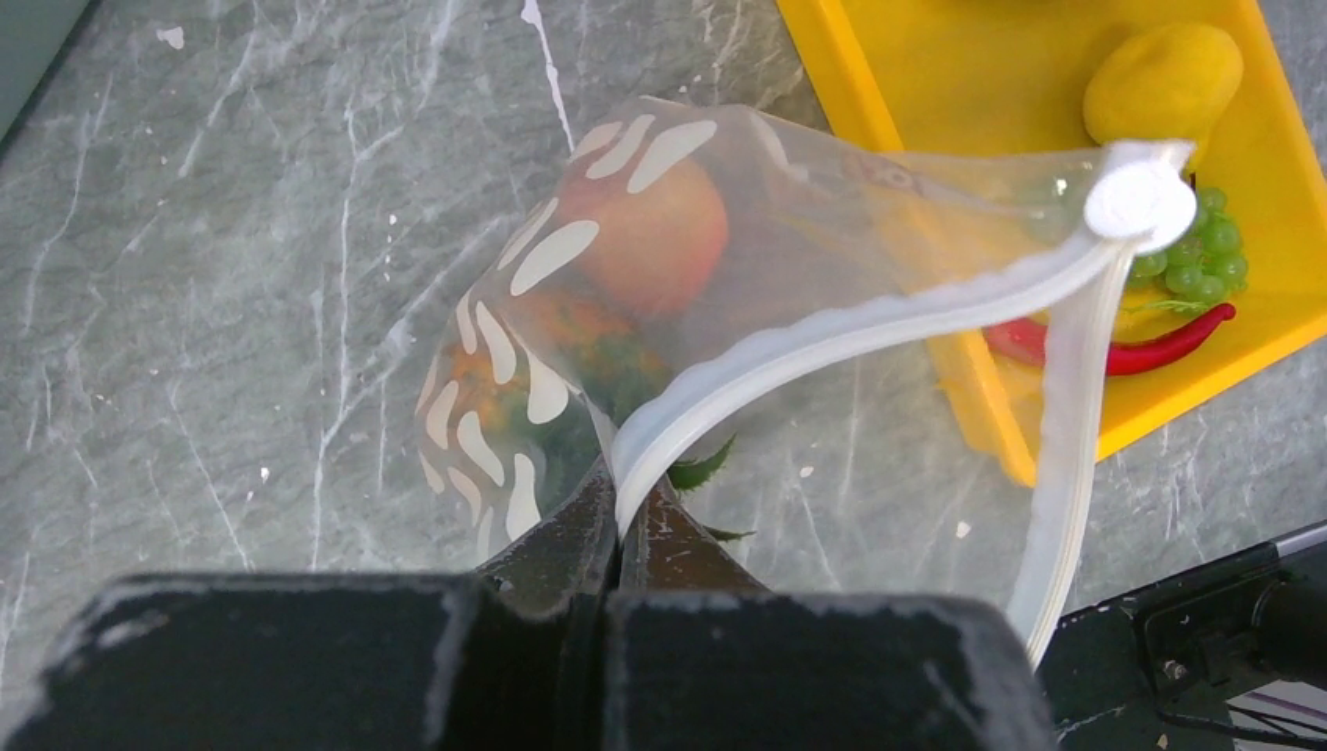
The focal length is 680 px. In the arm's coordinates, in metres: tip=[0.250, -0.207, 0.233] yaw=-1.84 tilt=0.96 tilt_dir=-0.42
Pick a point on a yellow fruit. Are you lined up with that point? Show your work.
Yellow fruit: at (1163, 85)
Going straight down, the gripper lands at: (565, 434)
Error right in the picture ≈ 0.316 m
Error up in the picture ≈ 0.195 m
Picture right, in the arm's axes = (cos(yaw), sin(yaw)) = (cos(-1.84), sin(-1.84)) = (-0.266, -0.964)
Picture up, in the arm's axes = (-sin(yaw), cos(yaw)) = (0.964, -0.266)
Move = error right × picture right + error up × picture up = 0.316 × (-0.266, -0.964) + 0.195 × (0.964, -0.266) = (0.104, -0.356) m
Target = tip + move = (0.250, -0.207) + (0.104, -0.356) = (0.354, -0.563) m
Length of the move = √(0.104² + (-0.356)²) = 0.371 m
Lined up (within 0.02 m)? 0.371 ≥ 0.02, so no
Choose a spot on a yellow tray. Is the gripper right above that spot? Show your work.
Yellow tray: at (952, 77)
Going straight down, the gripper lands at: (565, 434)
Error right in the picture ≈ 0.227 m
Error up in the picture ≈ 0.218 m
Picture right, in the arm's axes = (cos(yaw), sin(yaw)) = (cos(-1.84), sin(-1.84)) = (-0.266, -0.964)
Picture up, in the arm's axes = (-sin(yaw), cos(yaw)) = (0.964, -0.266)
Move = error right × picture right + error up × picture up = 0.227 × (-0.266, -0.964) + 0.218 × (0.964, -0.266) = (0.150, -0.277) m
Target = tip + move = (0.250, -0.207) + (0.150, -0.277) = (0.400, -0.484) m
Length of the move = √(0.150² + (-0.277)²) = 0.315 m
Lined up (within 0.02 m)? 0.315 ≥ 0.02, so no
